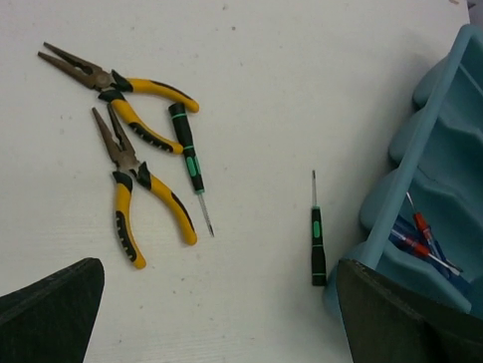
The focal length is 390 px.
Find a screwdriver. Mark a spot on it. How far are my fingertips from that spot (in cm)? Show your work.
Where the fingertips would meet: pixel (218, 266), depth ≈ 14.9 cm
Screwdriver: pixel (176, 109), depth ≈ 40.7 cm
Ahead = object depth − fingertip depth = 40.7 − 14.9 = 25.8 cm
Right of the fingertips ≈ -5.4 cm
Down from the fingertips ≈ -13.6 cm
Straight-line distance = √(ahead² + right² + down²) = √(25.8² + (-5.4)² + (-13.6)²) = 29.7 cm
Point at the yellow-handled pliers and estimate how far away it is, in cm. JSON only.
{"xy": [90, 74], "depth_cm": 38.2}
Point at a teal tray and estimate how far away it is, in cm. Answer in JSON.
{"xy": [457, 153], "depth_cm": 58.2}
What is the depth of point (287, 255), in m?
0.46
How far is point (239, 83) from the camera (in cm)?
46.6
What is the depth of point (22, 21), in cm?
36.0
